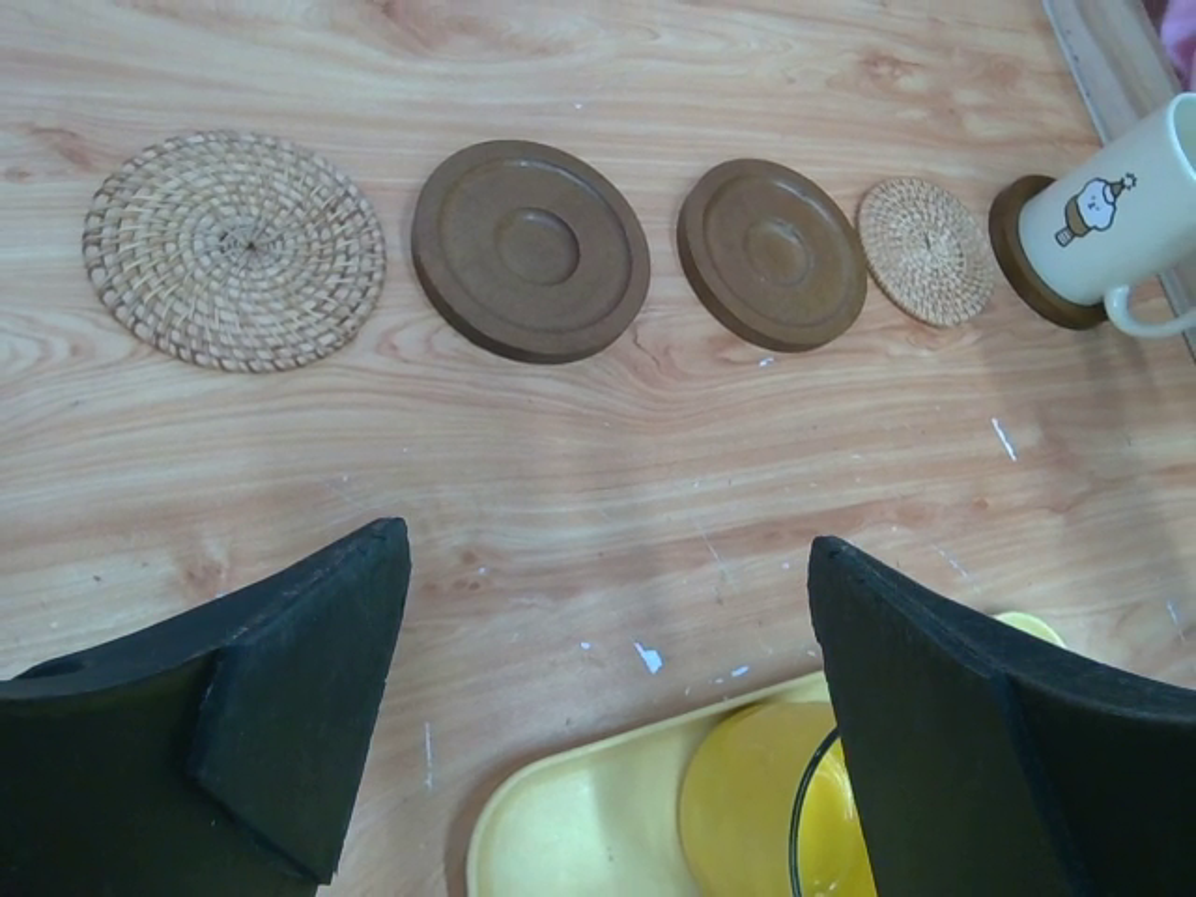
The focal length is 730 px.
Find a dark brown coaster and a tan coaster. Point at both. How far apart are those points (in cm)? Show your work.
Dark brown coaster: at (529, 247), depth ≈ 33.0 cm
Tan coaster: at (234, 251), depth ≈ 28.5 cm
Gap across the image ≈ 11.3 cm
Depth gap = 33.0 − 28.5 = 4.5 cm
Total distance = √(gap across the image² + depth gap²) = √(11.3² + 4.5²) = 12.2 cm
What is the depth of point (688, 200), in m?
0.37
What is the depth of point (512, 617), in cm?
28.5
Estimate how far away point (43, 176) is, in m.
0.27
